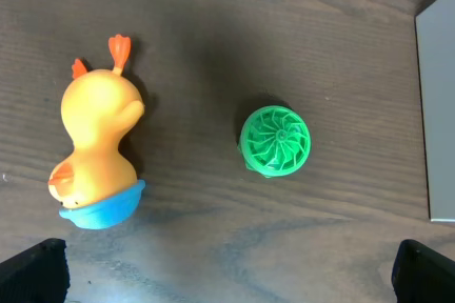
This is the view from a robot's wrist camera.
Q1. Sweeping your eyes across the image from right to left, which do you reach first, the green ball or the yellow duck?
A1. The green ball

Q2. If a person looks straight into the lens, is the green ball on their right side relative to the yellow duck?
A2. No

